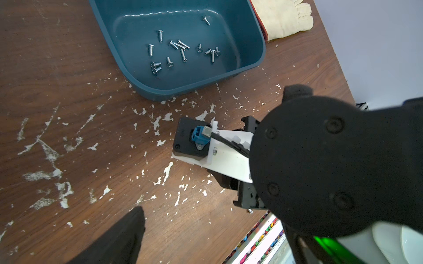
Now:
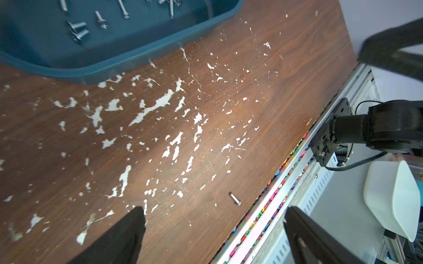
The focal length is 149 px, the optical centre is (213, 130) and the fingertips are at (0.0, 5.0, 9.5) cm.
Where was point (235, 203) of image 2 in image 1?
[248, 212]
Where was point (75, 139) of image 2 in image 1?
[140, 136]
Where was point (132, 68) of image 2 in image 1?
[183, 93]
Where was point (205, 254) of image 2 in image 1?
[219, 254]
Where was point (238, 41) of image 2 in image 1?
[256, 81]
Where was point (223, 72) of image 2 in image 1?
[244, 102]
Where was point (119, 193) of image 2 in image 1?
[162, 182]
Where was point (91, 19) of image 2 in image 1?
[163, 61]
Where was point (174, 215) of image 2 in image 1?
[198, 211]
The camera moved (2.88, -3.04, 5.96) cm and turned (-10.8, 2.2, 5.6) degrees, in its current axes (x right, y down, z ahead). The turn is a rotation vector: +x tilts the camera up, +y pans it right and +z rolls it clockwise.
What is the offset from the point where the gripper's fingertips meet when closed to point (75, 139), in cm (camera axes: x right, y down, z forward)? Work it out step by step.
Match in image 1: (140, 136)
Lens distortion: small
Corrected for the turn = (140, 136) rotated by (10.8, -2.2, -5.6) degrees = (132, 115)
Disparity in x = 132 - 75 = 57 px
Pixels from centre = 132 - 213 = -81 px
Depth = (focal length × move right - pixels from centre × move ahead) / disparity = (149 × 2.88 - (-81) × 5.96) / 57 = (429.12 - (-482.76)) / 57 = 911.88 / 57 = 16.0 cm
Right of the camera = (x - centre x) × depth / focal length = (75 - 213) × 16.0 / 149 = -14.8 cm
Down from the camera = (y - centre y) × depth / focal length = (139 - 130) × 16.0 / 149 = 1.0 cm
Offset = (right, down, depth) - fingertips = (-14.8, 1.0, 16.0) - (0.0, 5.0, 9.5) = (-14.8, -4.0, 6.5) cm
If I closed now, would that point be between the fingertips? no
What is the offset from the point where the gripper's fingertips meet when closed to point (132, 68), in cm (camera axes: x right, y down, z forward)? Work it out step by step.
Match in image 1: (183, 93)
Lens distortion: small
Corrected for the turn = (183, 93) rotated by (10.8, -2.2, -5.6) degrees = (170, 65)
Disparity in x = 170 - 132 = 38 px
Pixels from centre = 170 - 213 = -43 px
Depth = (focal length × move right - pixels from centre × move ahead) / disparity = (149 × 2.88 - (-43) × 5.96) / 38 = (429.12 - (-256.28)) / 38 = 685.4 / 38 = 18.0 cm
Right of the camera ≈ -9.8 cm
Down from the camera ≈ -7.1 cm
Offset = (right, down, depth) - fingertips = (-9.8, -7.1, 18.0) - (0.0, 5.0, 9.5) = (-9.8, -12.1, 8.5) cm
If I closed now, would that point be between the fingertips? no
